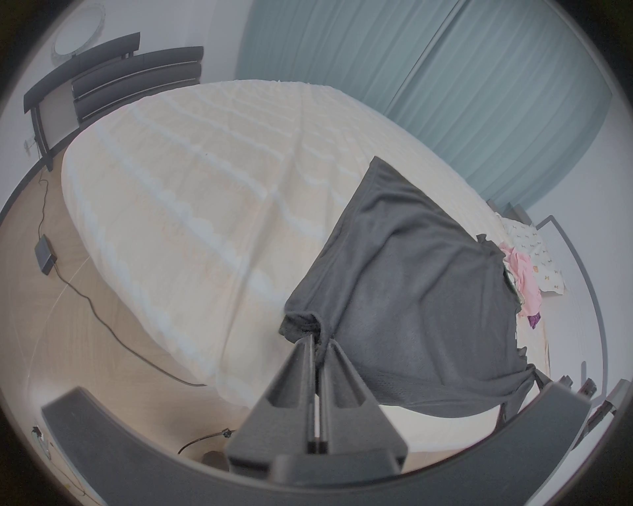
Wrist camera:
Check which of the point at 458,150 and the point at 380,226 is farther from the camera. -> It's the point at 458,150.
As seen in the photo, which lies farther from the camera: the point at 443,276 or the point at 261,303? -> The point at 443,276 is the farther one.
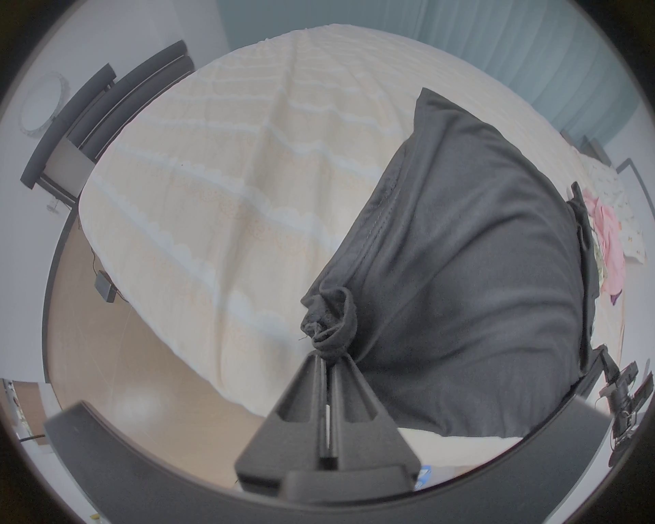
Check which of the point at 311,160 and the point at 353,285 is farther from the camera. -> It's the point at 311,160.
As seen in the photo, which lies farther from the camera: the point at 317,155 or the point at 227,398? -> The point at 317,155 is the farther one.
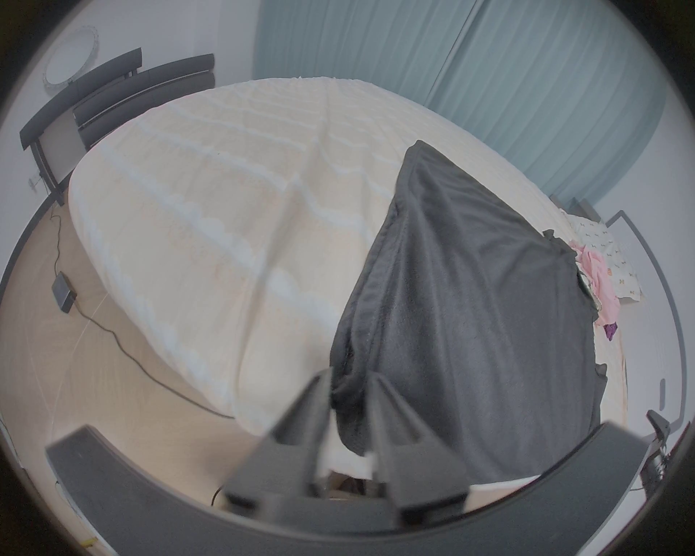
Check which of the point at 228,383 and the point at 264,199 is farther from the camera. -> It's the point at 264,199.
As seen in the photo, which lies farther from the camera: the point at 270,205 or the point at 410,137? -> The point at 410,137 is the farther one.
